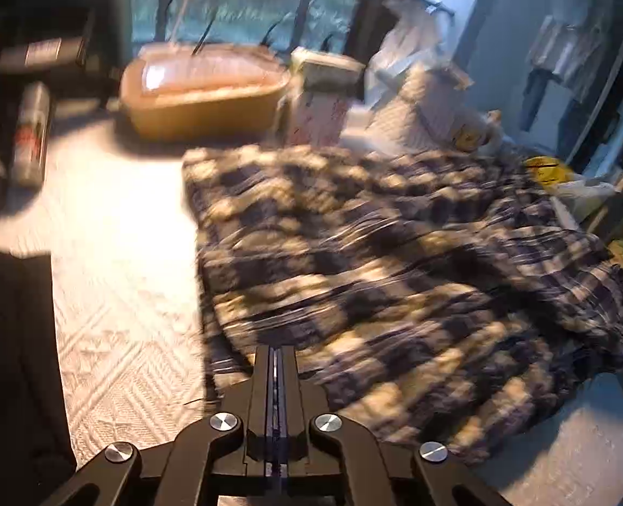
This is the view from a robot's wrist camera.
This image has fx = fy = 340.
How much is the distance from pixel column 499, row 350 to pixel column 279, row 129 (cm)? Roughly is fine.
Roughly 31 centimetres.

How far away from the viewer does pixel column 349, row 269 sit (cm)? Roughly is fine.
Roughly 21 centimetres from the viewpoint.

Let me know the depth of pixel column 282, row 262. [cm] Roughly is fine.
I'd say 20 centimetres.

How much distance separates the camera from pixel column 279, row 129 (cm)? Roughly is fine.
Estimated at 36 centimetres.

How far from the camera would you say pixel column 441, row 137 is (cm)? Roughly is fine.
About 43 centimetres from the camera.

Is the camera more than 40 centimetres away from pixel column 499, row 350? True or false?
false

